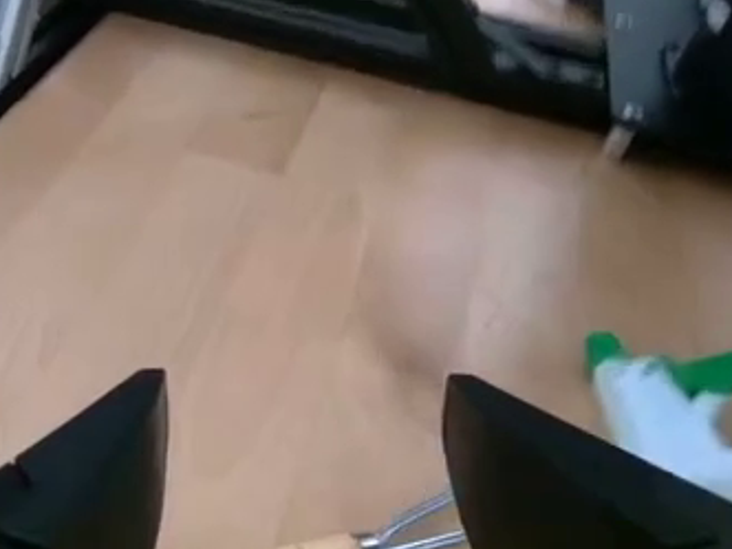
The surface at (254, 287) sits 28.2 centimeters from the camera.
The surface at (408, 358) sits 27.5 centimeters from the camera.
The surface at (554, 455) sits 8.2 centimeters from the camera.
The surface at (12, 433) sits 21.5 centimeters from the camera.
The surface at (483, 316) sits 29.8 centimeters from the camera.
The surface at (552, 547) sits 8.0 centimeters from the camera.
